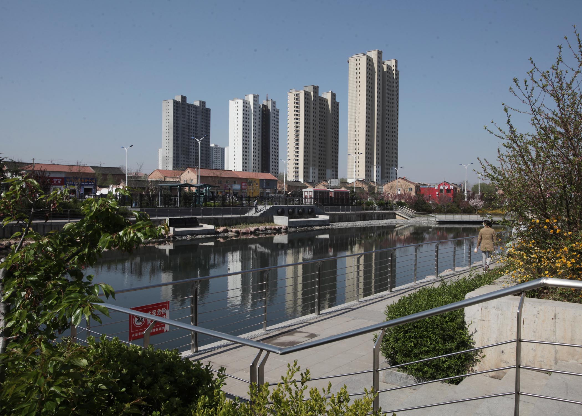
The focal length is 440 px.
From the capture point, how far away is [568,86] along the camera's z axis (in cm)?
613

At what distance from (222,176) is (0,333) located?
70.3 meters

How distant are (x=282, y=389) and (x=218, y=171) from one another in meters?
71.2

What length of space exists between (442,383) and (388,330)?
789 mm

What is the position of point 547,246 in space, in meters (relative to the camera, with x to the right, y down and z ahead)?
(3.54, 0.53, 6.01)

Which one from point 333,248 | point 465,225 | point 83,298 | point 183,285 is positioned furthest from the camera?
point 465,225

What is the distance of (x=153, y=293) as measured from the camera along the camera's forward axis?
562 inches

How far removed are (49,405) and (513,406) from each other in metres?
3.13

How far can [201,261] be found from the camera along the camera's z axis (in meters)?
22.3

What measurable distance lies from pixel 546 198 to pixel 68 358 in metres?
6.38

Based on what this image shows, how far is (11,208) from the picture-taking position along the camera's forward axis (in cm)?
279

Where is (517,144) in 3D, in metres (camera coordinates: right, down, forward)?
(3.45, -0.97, 6.63)

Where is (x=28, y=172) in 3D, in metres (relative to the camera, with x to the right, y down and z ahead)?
(-1.68, -0.23, 2.79)

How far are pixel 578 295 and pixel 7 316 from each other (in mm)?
5550

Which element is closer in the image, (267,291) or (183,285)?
(267,291)

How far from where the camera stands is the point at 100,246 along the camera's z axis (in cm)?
256

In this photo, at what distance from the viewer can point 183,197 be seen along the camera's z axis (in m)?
42.0

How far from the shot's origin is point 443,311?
2576 mm

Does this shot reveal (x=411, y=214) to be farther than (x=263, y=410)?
Yes

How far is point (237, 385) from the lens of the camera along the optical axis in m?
4.54

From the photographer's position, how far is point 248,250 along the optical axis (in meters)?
27.2

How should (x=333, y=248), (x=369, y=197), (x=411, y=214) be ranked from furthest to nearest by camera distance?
(x=369, y=197) > (x=411, y=214) > (x=333, y=248)

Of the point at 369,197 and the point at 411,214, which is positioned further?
the point at 369,197
